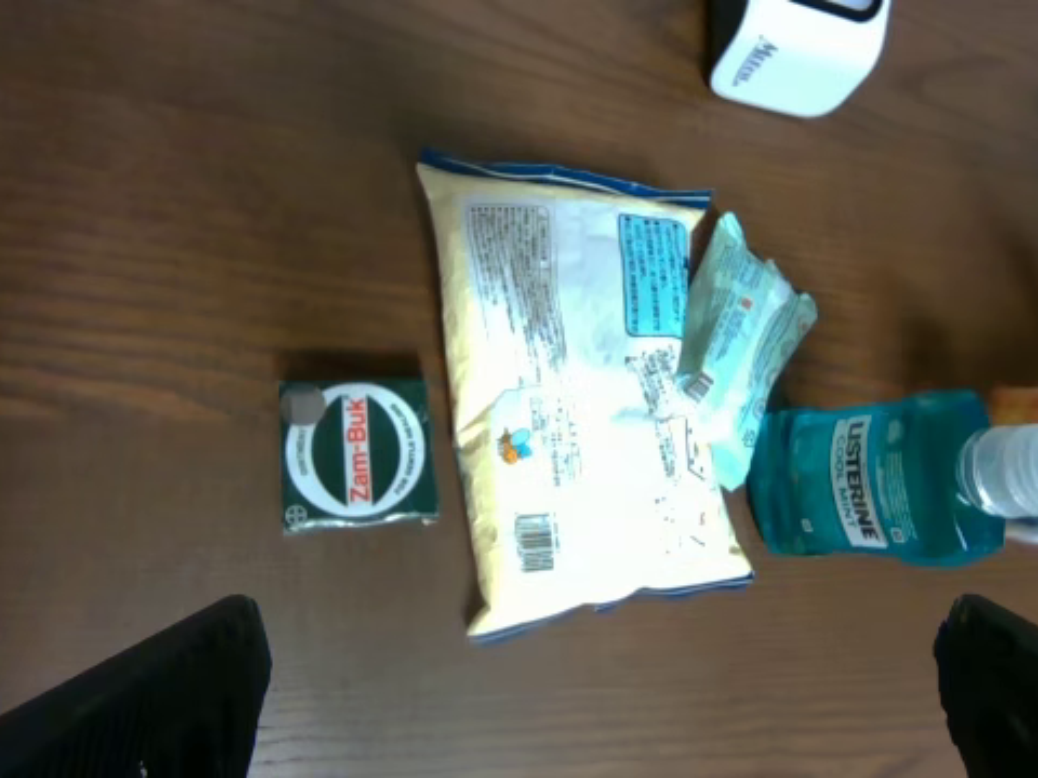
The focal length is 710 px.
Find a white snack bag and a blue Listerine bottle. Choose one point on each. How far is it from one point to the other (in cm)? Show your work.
White snack bag: pixel (587, 474), depth: about 30.7 cm
Blue Listerine bottle: pixel (896, 478), depth: about 28.9 cm
Difference across the image: about 12.8 cm
Depth difference = 30.7 - 28.9 = 1.8 cm
Total distance = sqrt(difference across the image^2 + depth difference^2) = sqrt(12.8^2 + 1.8^2) = 12.9 cm
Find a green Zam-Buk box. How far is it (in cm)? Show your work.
Pixel: (357, 422)
Edge pixels: (283, 457), (432, 453)
Apparent size = sqrt((432 - 283)^2 + (457 - 453)^2) = 149 px
Real size: about 5.9 cm
Depth = focal length * real size / apparent size = 710 * 5.9 / 149 = 28.1 cm
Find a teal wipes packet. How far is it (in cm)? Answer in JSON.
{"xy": [751, 316], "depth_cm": 36.0}
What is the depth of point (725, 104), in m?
0.42
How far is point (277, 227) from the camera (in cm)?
31.9
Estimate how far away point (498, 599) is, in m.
0.30
